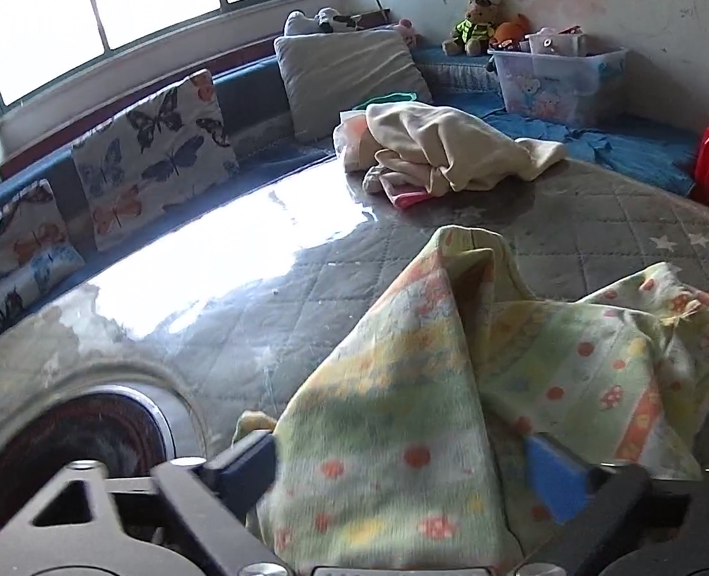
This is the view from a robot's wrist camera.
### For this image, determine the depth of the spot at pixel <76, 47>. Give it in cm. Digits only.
204.5

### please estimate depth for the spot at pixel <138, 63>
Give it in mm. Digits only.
2137

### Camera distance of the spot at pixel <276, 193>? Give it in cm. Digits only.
59.2

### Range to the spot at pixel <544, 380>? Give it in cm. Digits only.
21.8

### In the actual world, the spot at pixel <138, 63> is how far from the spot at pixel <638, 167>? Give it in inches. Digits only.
92.2

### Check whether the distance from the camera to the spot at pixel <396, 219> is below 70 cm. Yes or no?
yes

